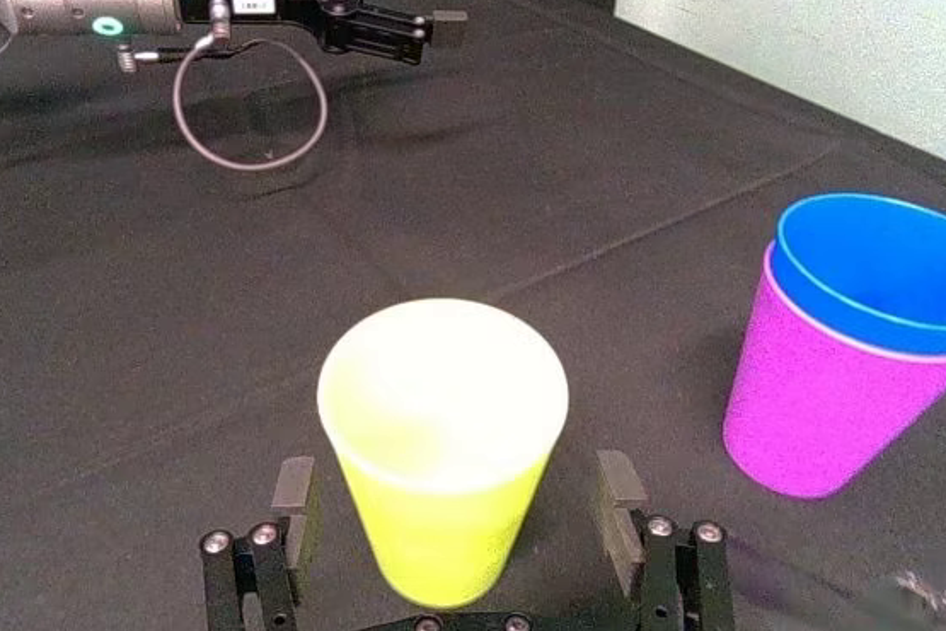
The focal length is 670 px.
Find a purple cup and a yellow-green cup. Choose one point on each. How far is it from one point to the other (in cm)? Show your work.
Purple cup: pixel (820, 401), depth ≈ 19.9 cm
Yellow-green cup: pixel (442, 393), depth ≈ 20.3 cm
Gap across the image ≈ 11.3 cm
Depth gap = 20.3 - 19.9 = 0.4 cm
Total distance = sqrt(gap across the image^2 + depth gap^2) = sqrt(11.3^2 + 0.4^2) = 11.3 cm
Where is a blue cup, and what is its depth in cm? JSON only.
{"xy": [861, 263], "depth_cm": 22.5}
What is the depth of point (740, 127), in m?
0.442
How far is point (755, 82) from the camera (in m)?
0.493
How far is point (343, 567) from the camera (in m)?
0.221
